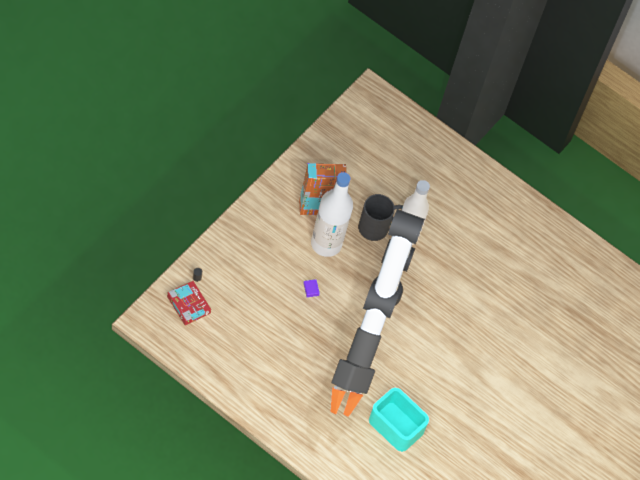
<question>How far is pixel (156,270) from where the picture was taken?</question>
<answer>Approx. 5.69 m.</answer>
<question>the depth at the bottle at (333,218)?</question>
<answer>Approx. 4.64 m.</answer>
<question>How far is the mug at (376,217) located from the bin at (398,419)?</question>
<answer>Approx. 0.54 m.</answer>
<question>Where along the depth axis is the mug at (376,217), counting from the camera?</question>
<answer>Approx. 4.86 m.</answer>
